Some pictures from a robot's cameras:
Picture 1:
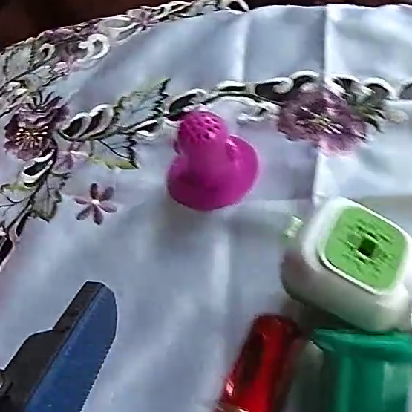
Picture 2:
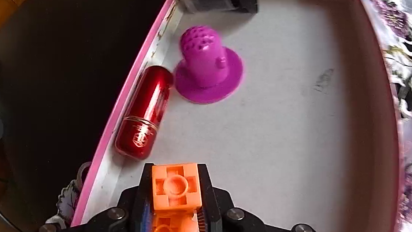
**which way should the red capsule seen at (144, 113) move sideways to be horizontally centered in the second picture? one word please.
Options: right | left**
right

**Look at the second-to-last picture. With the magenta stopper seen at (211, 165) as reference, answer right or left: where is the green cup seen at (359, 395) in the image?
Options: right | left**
right

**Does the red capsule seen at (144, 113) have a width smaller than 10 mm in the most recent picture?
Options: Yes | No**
No

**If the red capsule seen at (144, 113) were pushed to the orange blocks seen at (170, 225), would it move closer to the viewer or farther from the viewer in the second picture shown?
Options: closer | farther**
closer

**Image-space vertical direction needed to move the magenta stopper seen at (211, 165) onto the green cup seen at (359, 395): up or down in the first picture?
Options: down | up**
down

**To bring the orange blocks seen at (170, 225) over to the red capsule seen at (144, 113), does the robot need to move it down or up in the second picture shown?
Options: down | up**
up

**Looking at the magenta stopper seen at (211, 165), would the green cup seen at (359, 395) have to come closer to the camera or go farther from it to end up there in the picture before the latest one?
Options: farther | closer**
farther

